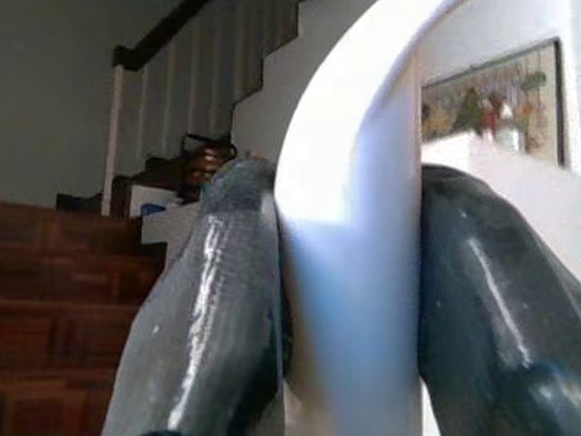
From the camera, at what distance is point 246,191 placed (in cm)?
7.7

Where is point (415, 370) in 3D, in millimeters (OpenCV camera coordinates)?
(17, 21, 83)

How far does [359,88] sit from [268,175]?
0.018m

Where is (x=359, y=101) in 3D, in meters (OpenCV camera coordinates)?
(0.009, -0.015, 0.074)

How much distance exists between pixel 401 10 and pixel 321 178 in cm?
2.4

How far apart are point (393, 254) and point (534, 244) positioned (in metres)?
0.017

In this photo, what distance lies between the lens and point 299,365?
8.3cm

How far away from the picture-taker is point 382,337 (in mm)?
79

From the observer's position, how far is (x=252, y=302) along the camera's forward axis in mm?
62

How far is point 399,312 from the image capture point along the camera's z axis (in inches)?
3.11

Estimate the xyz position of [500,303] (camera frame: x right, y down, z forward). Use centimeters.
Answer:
(2.2, 0.9, 6.3)

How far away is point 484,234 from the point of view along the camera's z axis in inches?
2.72

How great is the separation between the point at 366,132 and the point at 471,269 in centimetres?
2.1

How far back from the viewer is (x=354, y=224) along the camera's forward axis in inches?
2.96

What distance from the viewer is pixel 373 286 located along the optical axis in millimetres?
77

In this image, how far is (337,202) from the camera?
75 millimetres

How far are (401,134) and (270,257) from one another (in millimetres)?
24
